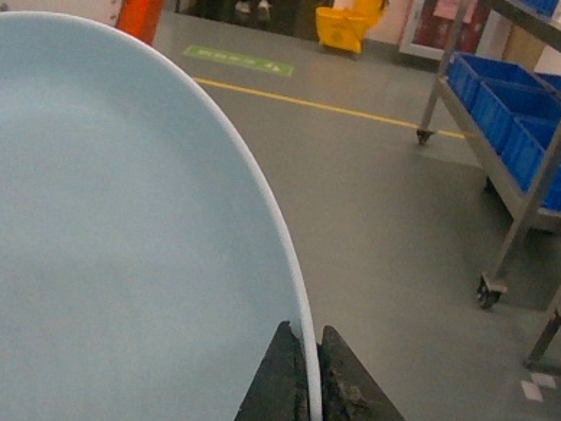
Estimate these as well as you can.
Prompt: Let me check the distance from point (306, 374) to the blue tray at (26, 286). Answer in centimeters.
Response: 8.0 centimeters.

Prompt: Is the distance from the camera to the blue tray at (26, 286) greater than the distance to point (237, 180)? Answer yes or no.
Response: Yes.

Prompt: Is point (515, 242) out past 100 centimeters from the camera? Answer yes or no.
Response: Yes.

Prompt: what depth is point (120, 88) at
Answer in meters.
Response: 0.129 meters.

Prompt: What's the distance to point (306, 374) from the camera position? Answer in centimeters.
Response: 8.3 centimeters.

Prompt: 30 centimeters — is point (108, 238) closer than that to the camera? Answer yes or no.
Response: Yes.

